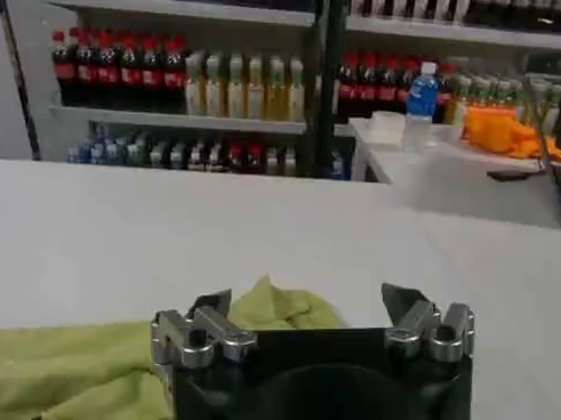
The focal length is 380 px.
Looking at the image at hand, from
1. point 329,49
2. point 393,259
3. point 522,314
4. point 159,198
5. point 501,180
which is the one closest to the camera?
point 522,314

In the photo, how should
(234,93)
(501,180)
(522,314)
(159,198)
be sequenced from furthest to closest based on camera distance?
(234,93)
(501,180)
(159,198)
(522,314)

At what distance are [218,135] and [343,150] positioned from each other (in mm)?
515

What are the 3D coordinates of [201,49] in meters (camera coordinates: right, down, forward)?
(-0.320, -0.654, 1.570)

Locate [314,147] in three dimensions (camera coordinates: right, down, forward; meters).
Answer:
(0.120, -0.215, 1.312)

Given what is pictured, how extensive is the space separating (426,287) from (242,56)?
120.1 centimetres

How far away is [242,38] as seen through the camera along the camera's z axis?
5.129 ft

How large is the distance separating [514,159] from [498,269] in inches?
23.49

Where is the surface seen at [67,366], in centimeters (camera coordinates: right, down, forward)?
(-16.1, 11.9, 29.1)

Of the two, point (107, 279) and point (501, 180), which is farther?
point (501, 180)

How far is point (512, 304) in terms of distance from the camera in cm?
39.7

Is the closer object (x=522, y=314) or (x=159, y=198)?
(x=522, y=314)

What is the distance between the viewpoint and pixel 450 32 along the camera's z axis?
127.4 centimetres

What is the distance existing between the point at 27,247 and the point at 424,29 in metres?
1.310

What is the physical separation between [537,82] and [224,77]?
3.885ft

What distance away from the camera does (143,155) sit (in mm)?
1440

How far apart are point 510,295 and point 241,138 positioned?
1.268 metres

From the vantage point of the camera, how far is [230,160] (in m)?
1.429

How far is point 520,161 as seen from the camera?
2.995 ft

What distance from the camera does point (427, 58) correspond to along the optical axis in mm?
1444

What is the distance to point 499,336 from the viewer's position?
0.352m

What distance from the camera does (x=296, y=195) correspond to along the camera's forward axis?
631mm

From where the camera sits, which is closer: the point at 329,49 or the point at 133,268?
the point at 133,268
